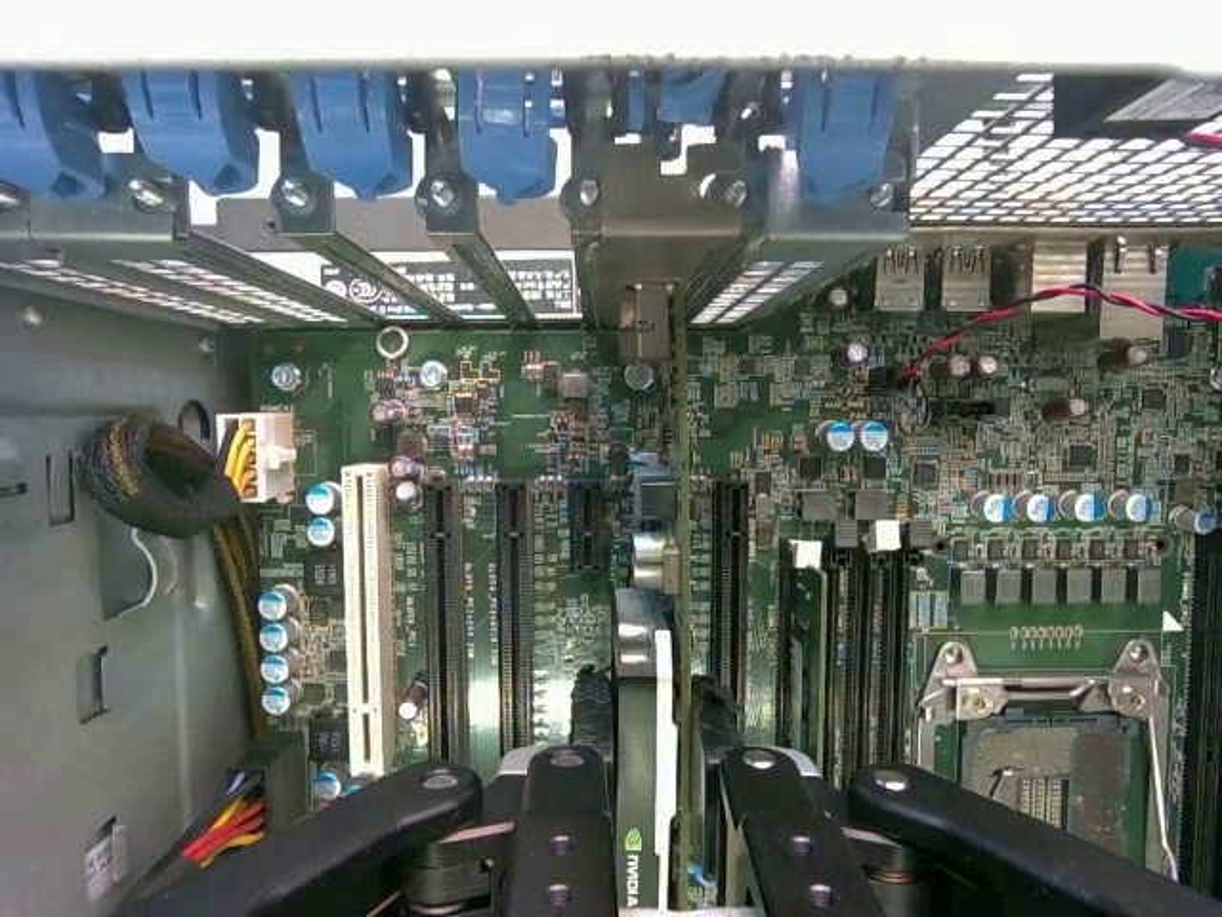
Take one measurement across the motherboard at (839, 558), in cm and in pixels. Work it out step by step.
Physical size: about 27.5 cm
Edge pixels: (259, 508), (1191, 589)
Apparent size = sqrt((1191 - 259)^2 + (589 - 508)^2) = 936 px
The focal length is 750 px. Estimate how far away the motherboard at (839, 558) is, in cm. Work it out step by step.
Distance = focal length * physical size / apparent size = 750 * 27.5 / 936 = 22.0 cm
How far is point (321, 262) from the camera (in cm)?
13.6
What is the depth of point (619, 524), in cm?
21.7
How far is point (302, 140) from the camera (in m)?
0.091
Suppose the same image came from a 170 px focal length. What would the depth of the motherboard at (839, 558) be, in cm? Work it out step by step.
Distance = focal length * physical size / apparent size = 170 * 27.5 / 936 = 5.0 cm
